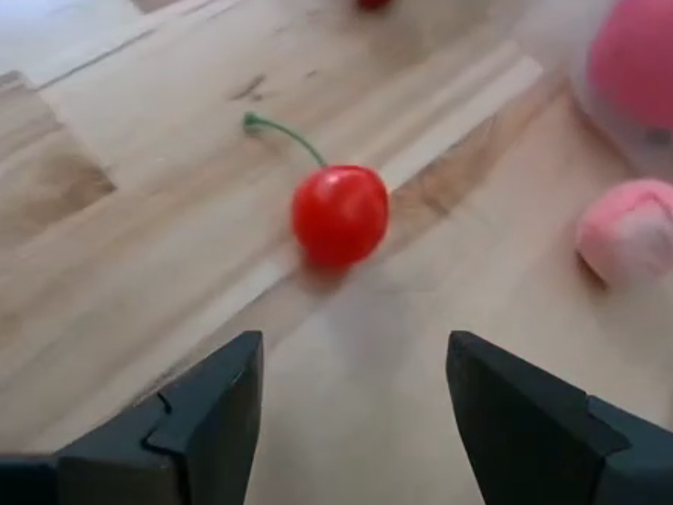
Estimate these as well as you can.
[request] Closer to the TCP: the pink berry or the red cherry?
[reply] Go with the red cherry.
